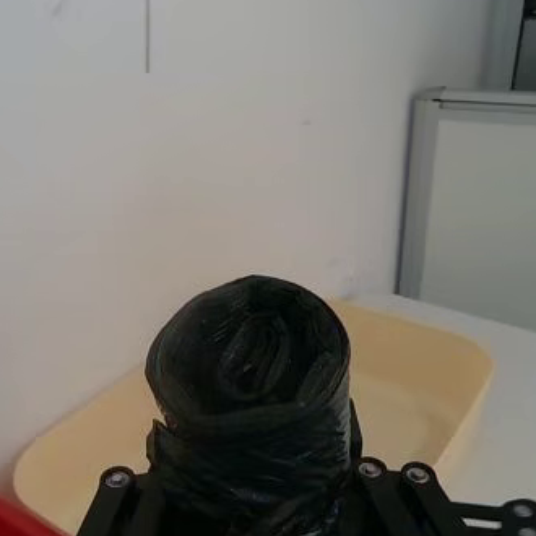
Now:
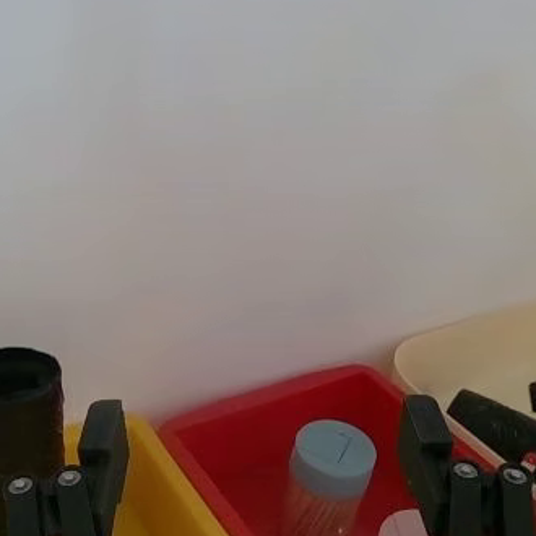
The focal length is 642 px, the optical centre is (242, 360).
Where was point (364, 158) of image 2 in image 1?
out of view
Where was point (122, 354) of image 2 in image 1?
out of view
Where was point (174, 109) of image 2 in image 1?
out of view
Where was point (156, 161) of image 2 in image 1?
out of view
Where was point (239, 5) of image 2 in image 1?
out of view
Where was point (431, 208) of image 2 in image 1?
out of view
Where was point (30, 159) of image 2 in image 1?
out of view
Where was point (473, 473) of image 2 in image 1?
on the gripper
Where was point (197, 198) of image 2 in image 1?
out of view
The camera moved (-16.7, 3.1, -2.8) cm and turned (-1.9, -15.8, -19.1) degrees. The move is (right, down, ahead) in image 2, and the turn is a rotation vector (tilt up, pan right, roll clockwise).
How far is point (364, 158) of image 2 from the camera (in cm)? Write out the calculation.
In image 1: out of view, so can't triangulate
Depth ≈ 40.4 cm
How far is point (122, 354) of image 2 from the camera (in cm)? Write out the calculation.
In image 1: out of view, so can't triangulate
Depth ≈ 39.1 cm
